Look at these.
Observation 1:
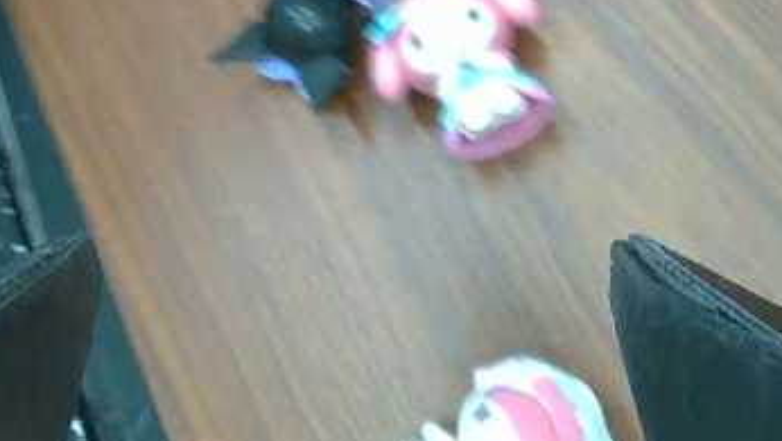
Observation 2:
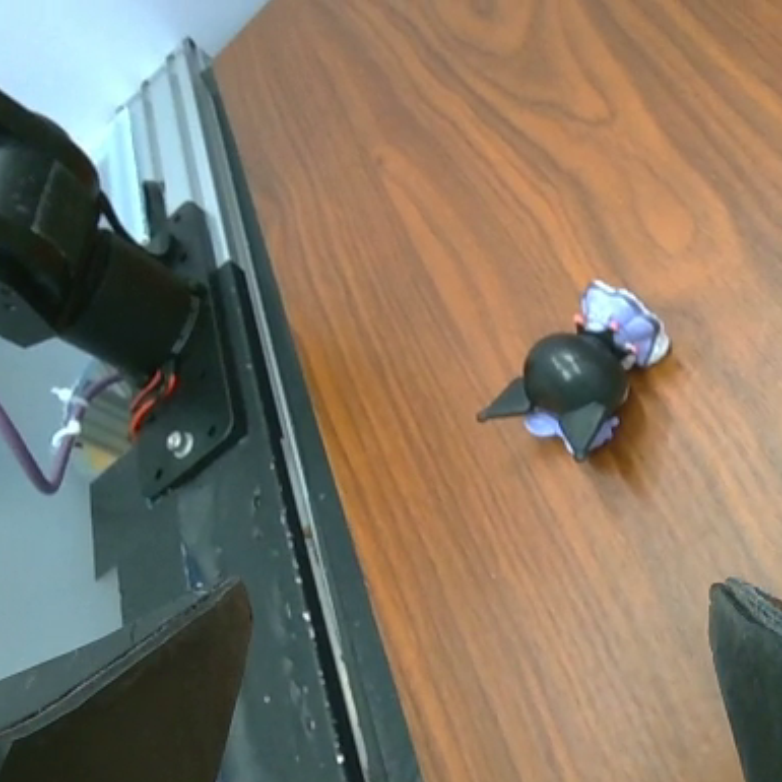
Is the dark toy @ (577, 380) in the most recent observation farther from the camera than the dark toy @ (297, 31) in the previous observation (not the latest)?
No.
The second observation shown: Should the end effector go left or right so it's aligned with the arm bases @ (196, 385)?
Left.
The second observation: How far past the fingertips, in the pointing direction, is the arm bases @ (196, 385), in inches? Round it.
9 inches.
